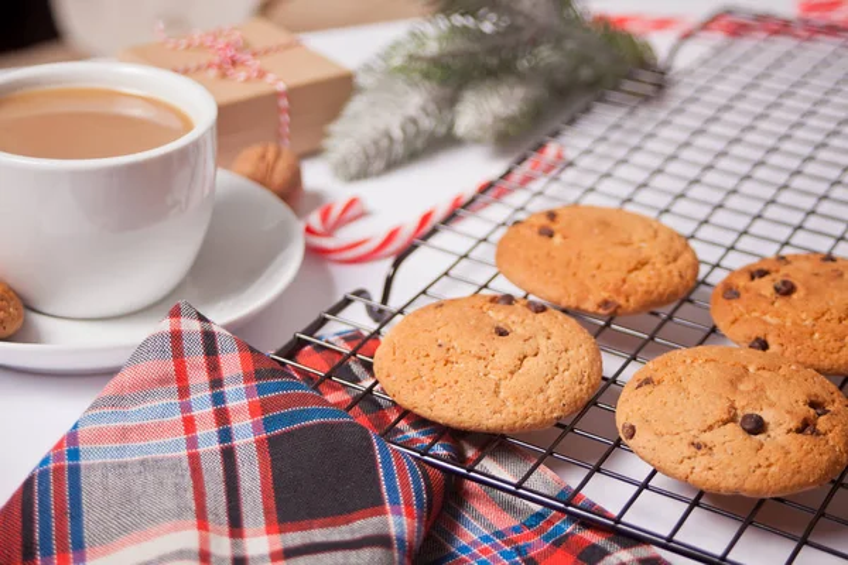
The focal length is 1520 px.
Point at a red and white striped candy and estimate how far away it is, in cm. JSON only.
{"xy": [416, 228], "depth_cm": 63.2}
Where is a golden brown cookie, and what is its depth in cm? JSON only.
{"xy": [488, 363], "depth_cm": 52.1}
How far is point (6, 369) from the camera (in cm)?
55.2
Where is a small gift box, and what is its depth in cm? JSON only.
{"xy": [257, 84], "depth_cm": 68.1}
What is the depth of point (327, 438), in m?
0.495
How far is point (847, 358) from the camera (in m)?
0.535
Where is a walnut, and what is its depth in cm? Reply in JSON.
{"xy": [272, 170], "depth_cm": 65.3}
